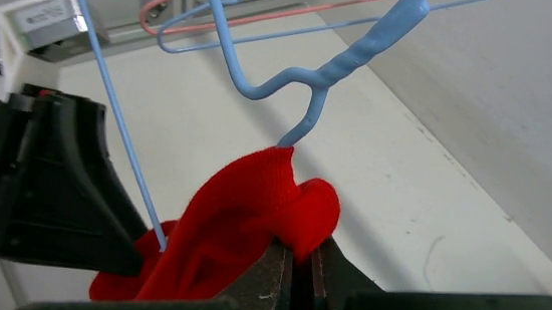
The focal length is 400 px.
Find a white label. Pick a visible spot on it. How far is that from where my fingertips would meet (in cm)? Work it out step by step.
Where the fingertips would meet: at (300, 235), depth ~ 14.9 cm
White label: at (50, 12), depth ~ 23.6 cm
Forward = object depth - fingertip depth = 23.6 - 14.9 = 8.7 cm
Right of the fingertips ~ -15.2 cm
Down from the fingertips ~ -12.1 cm
Total distance = sqrt(forward**2 + right**2 + down**2) = sqrt(8.7**2 + (-15.2)**2 + (-12.1)**2) = 21.3 cm
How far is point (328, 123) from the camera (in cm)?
73.0
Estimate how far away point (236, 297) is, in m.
0.083
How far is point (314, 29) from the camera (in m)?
0.869
